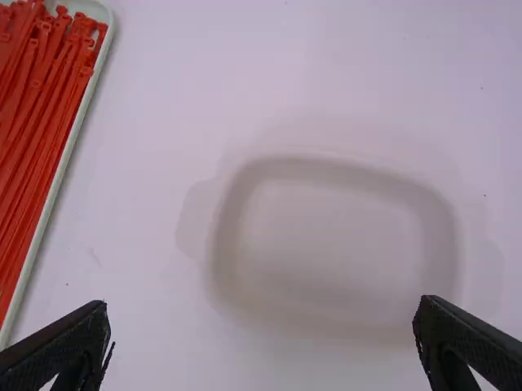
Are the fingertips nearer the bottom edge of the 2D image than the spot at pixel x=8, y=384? No.
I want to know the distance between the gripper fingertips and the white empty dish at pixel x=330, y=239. 18.7 cm, roughly.
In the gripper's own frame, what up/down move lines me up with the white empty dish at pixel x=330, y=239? Move the gripper 7.7 cm down.
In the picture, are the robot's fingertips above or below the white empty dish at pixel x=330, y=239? In the picture, the robot's fingertips are below the white empty dish at pixel x=330, y=239.
